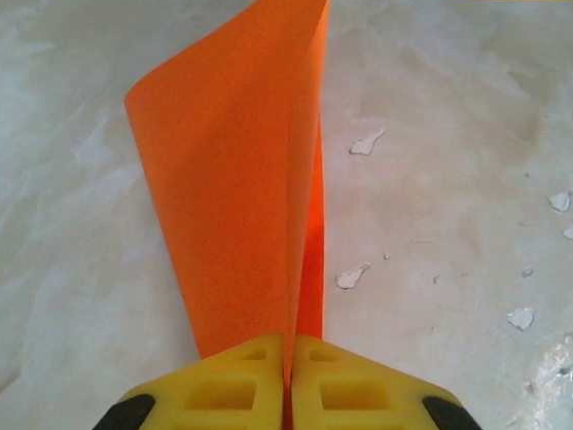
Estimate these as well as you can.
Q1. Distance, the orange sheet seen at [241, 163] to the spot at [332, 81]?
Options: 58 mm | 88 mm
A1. 58 mm

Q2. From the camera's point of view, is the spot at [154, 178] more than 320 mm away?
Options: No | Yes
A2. No

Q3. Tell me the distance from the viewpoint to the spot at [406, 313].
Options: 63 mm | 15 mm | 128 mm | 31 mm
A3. 128 mm

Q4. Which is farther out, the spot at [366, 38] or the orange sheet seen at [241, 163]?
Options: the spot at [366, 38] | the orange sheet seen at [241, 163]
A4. the spot at [366, 38]

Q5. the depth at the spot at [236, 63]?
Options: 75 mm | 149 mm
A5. 149 mm

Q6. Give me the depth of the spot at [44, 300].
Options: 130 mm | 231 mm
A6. 130 mm

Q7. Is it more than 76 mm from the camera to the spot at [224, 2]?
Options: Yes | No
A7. Yes

